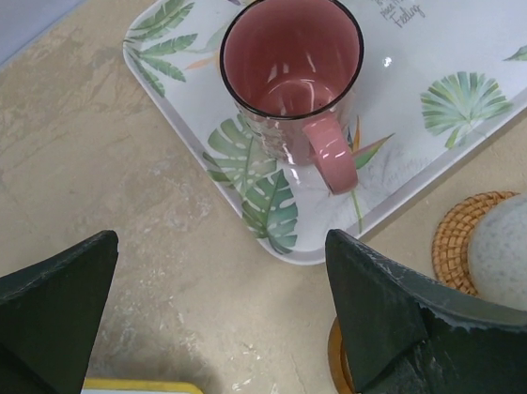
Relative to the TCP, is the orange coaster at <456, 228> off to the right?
yes
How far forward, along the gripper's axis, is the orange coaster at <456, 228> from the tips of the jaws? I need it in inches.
Still 3.2 inches.
